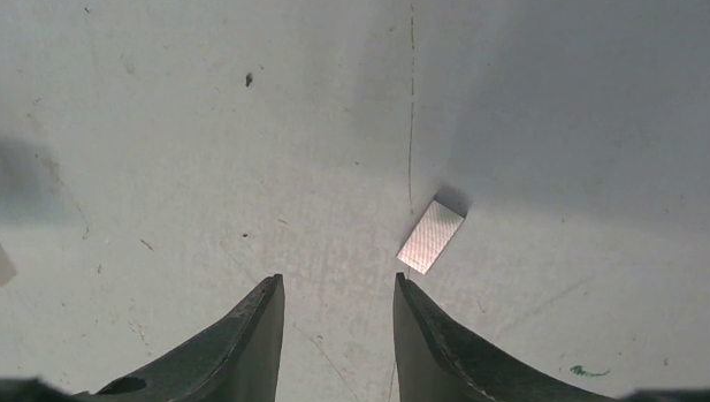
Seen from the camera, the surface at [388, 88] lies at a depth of 163mm.
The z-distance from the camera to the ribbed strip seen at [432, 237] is 172mm.
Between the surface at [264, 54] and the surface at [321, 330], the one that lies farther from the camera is the surface at [321, 330].
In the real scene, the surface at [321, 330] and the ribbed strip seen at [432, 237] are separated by 67mm, point to point.
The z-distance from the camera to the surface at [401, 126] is 165mm.
